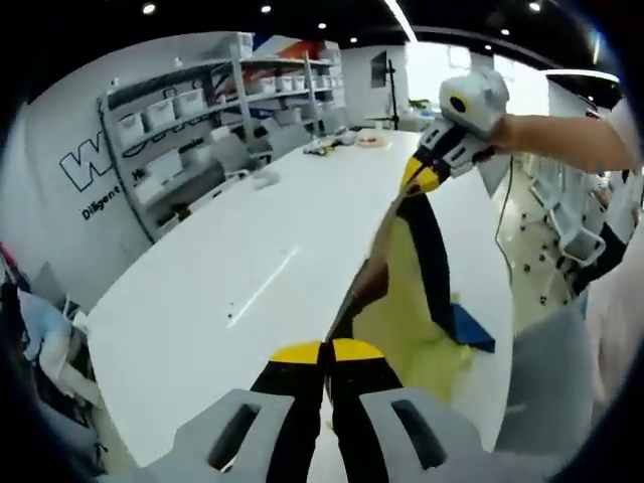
| depth offset the spot at pixel (269, 153) relative to the spot at pixel (283, 285) | 171.1 centimetres |
| real distance the spot at pixel (226, 136) to the glossy smooth table at (242, 272) | 203.1 centimetres |
| the spot at pixel (272, 277) vs the spot at pixel (354, 197) closest | the spot at pixel (272, 277) |
